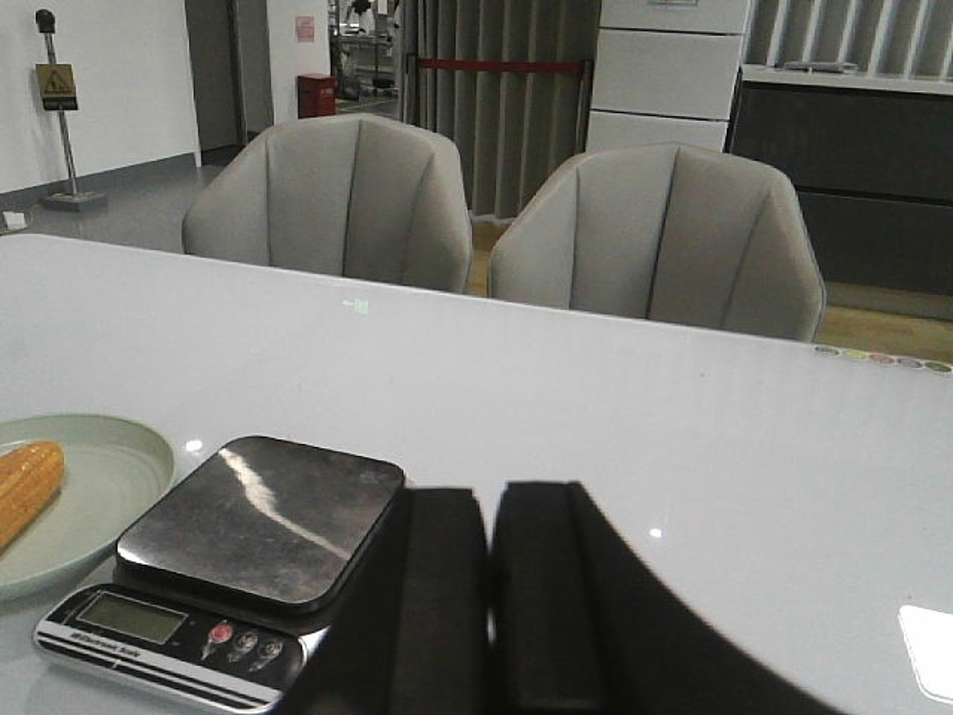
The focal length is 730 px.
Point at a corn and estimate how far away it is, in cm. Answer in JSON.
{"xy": [32, 469], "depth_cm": 48.2}
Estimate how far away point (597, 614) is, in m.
0.086
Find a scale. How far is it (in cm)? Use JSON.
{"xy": [227, 592], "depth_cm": 40.0}
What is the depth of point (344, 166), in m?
1.269
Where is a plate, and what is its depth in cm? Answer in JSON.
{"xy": [121, 465], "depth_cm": 54.8}
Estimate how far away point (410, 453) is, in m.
0.595
